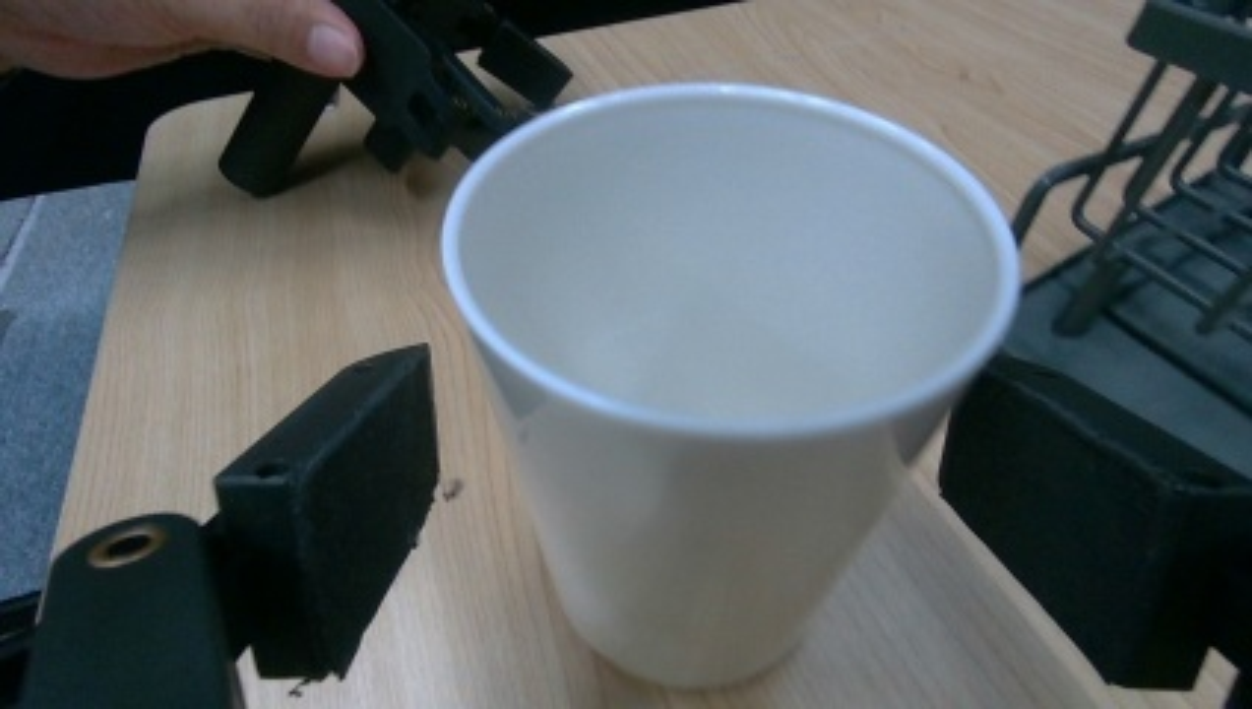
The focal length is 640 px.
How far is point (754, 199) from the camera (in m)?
0.12
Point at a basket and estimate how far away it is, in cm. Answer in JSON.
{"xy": [1167, 223], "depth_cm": 17.0}
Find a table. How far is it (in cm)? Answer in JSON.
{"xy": [252, 341], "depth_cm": 21.4}
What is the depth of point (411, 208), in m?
0.26
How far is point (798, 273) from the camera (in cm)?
12.2
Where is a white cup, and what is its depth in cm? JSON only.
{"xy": [730, 367], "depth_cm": 13.8}
